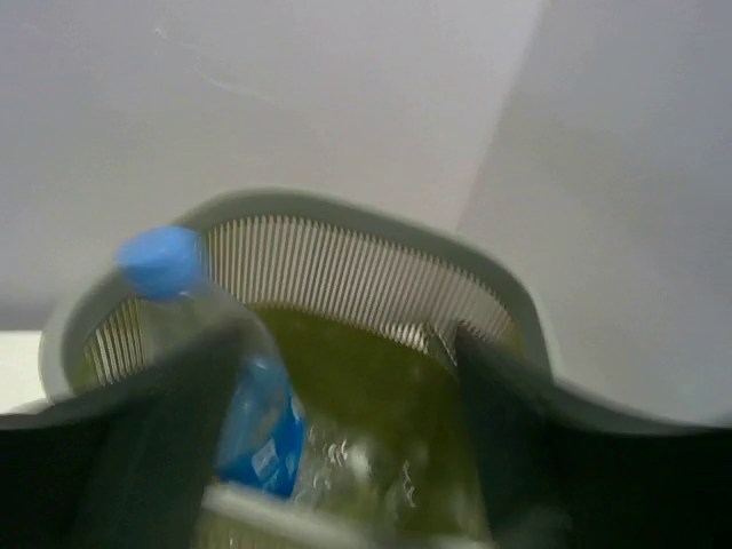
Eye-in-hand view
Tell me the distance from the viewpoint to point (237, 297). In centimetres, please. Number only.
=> 35.7
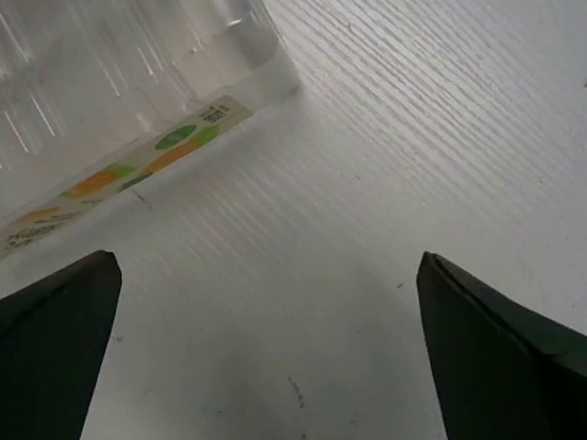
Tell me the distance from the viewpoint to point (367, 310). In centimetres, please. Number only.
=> 25.1
